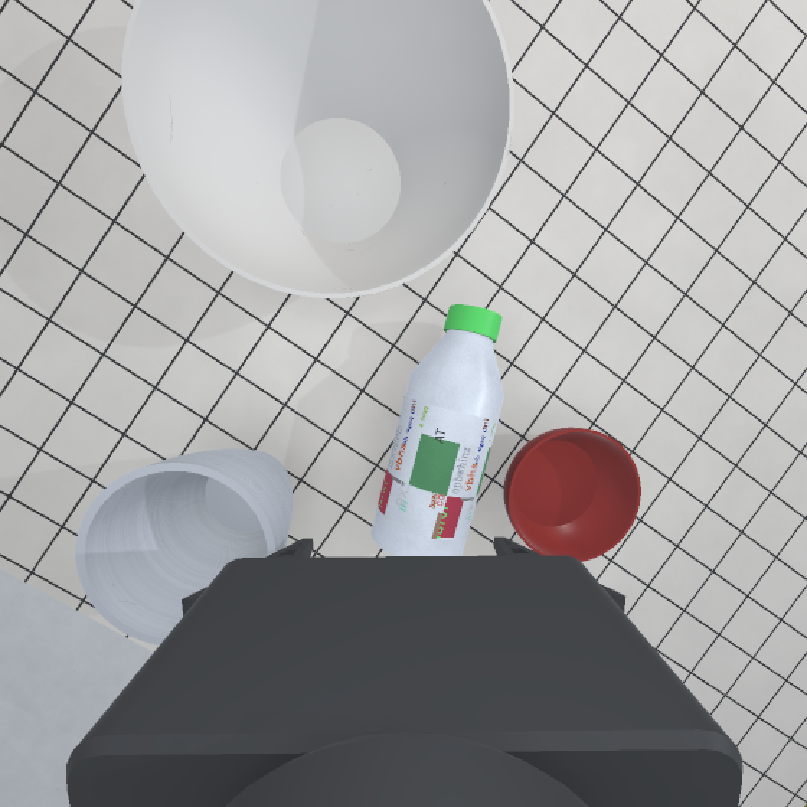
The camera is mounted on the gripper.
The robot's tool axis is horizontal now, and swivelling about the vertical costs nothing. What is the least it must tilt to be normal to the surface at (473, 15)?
approximately 13 degrees

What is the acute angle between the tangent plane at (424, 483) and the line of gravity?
approximately 70 degrees

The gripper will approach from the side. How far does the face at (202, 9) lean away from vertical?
approximately 26 degrees

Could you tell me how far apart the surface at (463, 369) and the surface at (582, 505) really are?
approximately 13.5 centimeters

